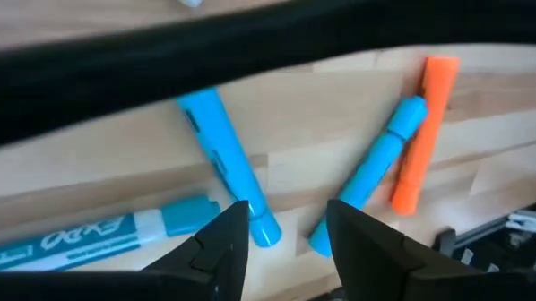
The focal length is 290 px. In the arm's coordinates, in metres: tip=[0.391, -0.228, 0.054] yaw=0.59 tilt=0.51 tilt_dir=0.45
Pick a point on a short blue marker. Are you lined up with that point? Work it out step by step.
Short blue marker: at (229, 168)
Spot straight below the gripper: (242, 171)
Error right in the image ≈ -0.006 m
Error up in the image ≈ 0.003 m
Image right, in the arm's axes = (cos(yaw), sin(yaw)) = (cos(0.59), sin(0.59)) = (0.831, 0.556)
Image up, in the arm's axes = (-sin(yaw), cos(yaw)) = (-0.556, 0.831)
Move = error right × image right + error up × image up = -0.006 × (0.831, 0.556) + 0.003 × (-0.556, 0.831) = (-0.007, -0.001) m
Target = tip + move = (0.391, -0.228) + (-0.007, -0.001) = (0.384, -0.229) m
Length of the move = √((-0.007)² + (-0.001)²) = 0.007 m
Lined up (within 0.02 m)? 0.007 < 0.02, so yes
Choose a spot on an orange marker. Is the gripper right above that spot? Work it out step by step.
Orange marker: at (420, 134)
Spot straight below the gripper: (242, 171)
Error right in the image ≈ 0.135 m
Error up in the image ≈ -0.002 m
Image right, in the arm's axes = (cos(yaw), sin(yaw)) = (cos(0.59), sin(0.59)) = (0.831, 0.556)
Image up, in the arm's axes = (-sin(yaw), cos(yaw)) = (-0.556, 0.831)
Move = error right × image right + error up × image up = 0.135 × (0.831, 0.556) + (-0.002) × (-0.556, 0.831) = (0.113, 0.073) m
Target = tip + move = (0.391, -0.228) + (0.113, 0.073) = (0.504, -0.155) m
Length of the move = √(0.113² + 0.073²) = 0.135 m
Lined up (within 0.02 m)? 0.135 ≥ 0.02, so no
